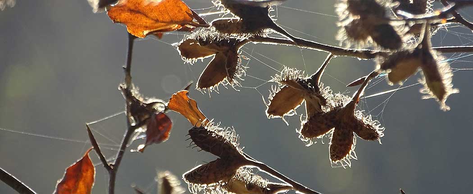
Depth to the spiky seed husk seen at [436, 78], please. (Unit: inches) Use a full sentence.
The range from the camera to the spiky seed husk seen at [436, 78] is 8.3 in.
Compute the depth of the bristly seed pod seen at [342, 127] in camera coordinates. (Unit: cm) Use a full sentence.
The range from the camera to the bristly seed pod seen at [342, 127] is 26.1 cm.
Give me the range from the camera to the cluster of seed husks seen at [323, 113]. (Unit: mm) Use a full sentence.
The cluster of seed husks seen at [323, 113] has a depth from the camera of 263 mm.
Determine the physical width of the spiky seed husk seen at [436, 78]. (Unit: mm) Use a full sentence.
The physical width of the spiky seed husk seen at [436, 78] comes out to 11 mm.
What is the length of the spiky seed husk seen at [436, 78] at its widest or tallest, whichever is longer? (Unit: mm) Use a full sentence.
A ruler laid along the spiky seed husk seen at [436, 78] would read about 21 mm.
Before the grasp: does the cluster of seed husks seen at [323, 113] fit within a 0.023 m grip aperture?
No
